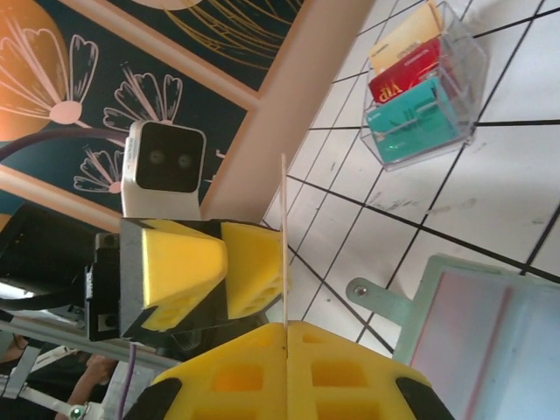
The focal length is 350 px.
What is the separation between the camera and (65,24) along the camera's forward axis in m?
0.60

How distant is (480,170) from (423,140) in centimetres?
6.7

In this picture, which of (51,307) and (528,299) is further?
(51,307)

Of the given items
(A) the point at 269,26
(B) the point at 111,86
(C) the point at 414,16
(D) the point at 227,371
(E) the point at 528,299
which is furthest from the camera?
(A) the point at 269,26

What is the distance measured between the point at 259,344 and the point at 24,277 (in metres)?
0.22

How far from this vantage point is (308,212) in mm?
516

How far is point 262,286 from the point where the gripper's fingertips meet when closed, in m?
0.08

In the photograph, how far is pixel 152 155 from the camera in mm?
211

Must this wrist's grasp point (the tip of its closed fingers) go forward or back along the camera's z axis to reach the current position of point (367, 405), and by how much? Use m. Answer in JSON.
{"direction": "back", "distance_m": 0.036}

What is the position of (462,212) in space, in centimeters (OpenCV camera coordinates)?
(14.3, -0.1, 27.0)

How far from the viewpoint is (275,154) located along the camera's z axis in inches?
29.10

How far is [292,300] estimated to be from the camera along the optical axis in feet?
1.47

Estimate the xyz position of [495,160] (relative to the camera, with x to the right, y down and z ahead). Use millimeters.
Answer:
(165, -41, 262)

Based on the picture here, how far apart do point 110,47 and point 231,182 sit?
1.088ft

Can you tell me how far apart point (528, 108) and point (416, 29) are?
5.10 inches

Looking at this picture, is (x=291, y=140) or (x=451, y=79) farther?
(x=291, y=140)

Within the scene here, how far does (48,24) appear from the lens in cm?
59.2

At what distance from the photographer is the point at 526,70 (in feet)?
0.89

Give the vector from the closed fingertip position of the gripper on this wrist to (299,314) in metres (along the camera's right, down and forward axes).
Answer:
(0.022, 0.087, 0.324)

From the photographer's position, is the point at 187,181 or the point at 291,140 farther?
the point at 291,140

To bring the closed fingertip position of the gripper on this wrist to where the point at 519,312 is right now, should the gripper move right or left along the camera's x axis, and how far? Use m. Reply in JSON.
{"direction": "right", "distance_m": 0.134}

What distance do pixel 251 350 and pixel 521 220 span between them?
8.83 inches

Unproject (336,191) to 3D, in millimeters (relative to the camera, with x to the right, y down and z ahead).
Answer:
(76, -30, 466)

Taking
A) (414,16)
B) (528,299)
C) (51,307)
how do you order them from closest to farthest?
(528,299) < (51,307) < (414,16)

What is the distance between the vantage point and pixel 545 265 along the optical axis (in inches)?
7.90

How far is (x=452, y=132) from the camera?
0.29m

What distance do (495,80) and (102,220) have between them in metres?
0.67
